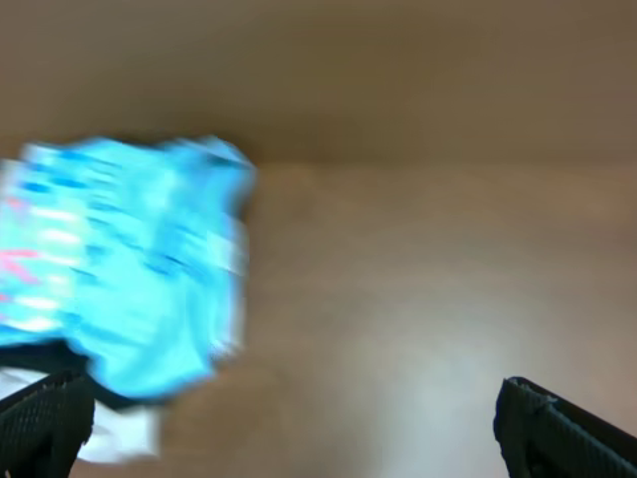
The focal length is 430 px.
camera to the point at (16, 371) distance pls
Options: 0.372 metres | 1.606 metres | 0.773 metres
0.372 metres
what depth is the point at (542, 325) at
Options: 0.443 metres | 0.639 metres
0.443 metres
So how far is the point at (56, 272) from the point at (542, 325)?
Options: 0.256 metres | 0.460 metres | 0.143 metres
0.460 metres
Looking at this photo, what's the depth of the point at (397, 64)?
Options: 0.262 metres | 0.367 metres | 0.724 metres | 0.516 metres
0.367 metres
